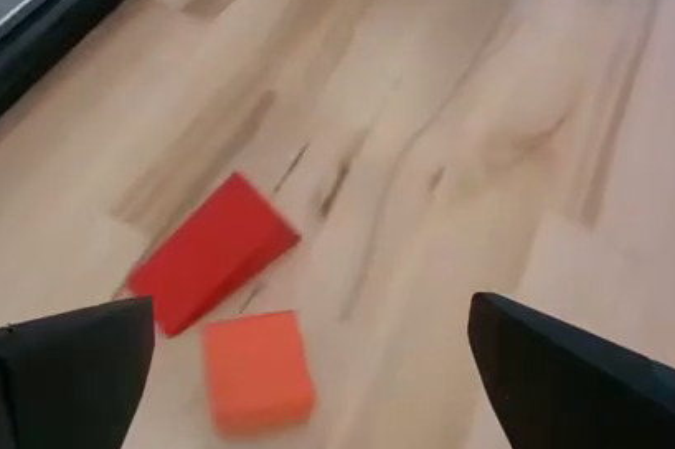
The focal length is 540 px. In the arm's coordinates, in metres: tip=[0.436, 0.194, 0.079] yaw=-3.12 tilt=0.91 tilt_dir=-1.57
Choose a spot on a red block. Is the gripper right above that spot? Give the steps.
Red block: pixel (210, 251)
Going straight down, the gripper lands at: (295, 388)
Offset right in the picture ~ -0.029 m
Offset up in the picture ~ 0.054 m
Picture right, in the arm's axes = (cos(yaw), sin(yaw)) = (cos(-3.12), sin(-3.12)) = (-1.000, -0.022)
Picture up, in the arm's axes = (-sin(yaw), cos(yaw)) = (0.022, -1.000)
Move = offset right * picture right + offset up * picture up = -0.029 * (-1.000, -0.022) + 0.054 * (0.022, -1.000) = (0.030, -0.053) m
New position = tip + move = (0.436, 0.194) + (0.030, -0.053) = (0.466, 0.141) m
Length of the move = sqrt(0.030**2 + (-0.053)**2) = 0.061 m
Lined up (within 0.02 m)? 0.061 >= 0.02, so no
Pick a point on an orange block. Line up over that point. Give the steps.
Orange block: pixel (258, 370)
Going straight down, the gripper lands at: (295, 388)
Offset right in the picture ~ -0.011 m
Offset up in the picture ~ 0.005 m
Picture right, in the arm's axes = (cos(yaw), sin(yaw)) = (cos(-3.12), sin(-3.12)) = (-1.000, -0.022)
Picture up, in the arm's axes = (-sin(yaw), cos(yaw)) = (0.022, -1.000)
Move = offset right * picture right + offset up * picture up = -0.011 * (-1.000, -0.022) + 0.005 * (0.022, -1.000) = (0.011, -0.005) m
New position = tip + move = (0.436, 0.194) + (0.011, -0.005) = (0.447, 0.189) m
Length of the move = sqrt(0.011**2 + (-0.005)**2) = 0.012 m
Already lined up (within 0.02 m)? 0.012 < 0.02, so yes
